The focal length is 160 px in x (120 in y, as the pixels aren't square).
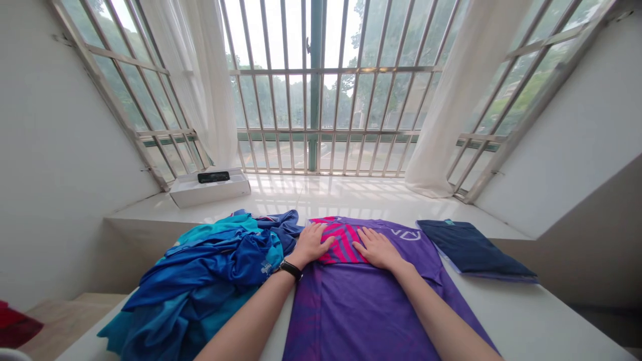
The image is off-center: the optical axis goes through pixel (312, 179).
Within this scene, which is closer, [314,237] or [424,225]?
[314,237]

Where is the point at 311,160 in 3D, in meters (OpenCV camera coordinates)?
(-0.005, -0.192, 1.202)

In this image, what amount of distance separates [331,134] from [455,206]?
0.92 metres

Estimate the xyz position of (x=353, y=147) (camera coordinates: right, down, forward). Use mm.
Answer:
(290, -302, 1099)

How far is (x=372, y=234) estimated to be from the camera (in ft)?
1.62

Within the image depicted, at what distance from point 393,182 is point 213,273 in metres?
1.13

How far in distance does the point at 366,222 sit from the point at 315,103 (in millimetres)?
961

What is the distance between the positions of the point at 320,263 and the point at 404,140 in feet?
3.57

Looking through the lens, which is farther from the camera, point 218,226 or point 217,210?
point 217,210

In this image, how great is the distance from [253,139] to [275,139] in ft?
0.53

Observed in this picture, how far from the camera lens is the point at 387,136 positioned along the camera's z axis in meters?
1.06

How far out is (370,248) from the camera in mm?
423

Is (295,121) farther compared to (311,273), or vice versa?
(295,121)

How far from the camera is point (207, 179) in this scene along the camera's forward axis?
962 millimetres

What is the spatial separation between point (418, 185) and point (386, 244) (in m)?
0.71

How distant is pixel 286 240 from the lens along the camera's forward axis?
1.453 ft

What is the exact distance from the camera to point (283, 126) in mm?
1055

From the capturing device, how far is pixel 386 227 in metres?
0.54

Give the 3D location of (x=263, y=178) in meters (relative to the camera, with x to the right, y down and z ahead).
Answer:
(-0.413, -0.014, 1.298)

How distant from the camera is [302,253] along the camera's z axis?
384 mm

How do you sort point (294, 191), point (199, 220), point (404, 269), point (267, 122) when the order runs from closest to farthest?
point (404, 269) < point (199, 220) < point (267, 122) < point (294, 191)

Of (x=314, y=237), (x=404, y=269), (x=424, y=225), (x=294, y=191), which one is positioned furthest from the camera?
(x=294, y=191)

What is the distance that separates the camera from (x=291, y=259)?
0.37 metres
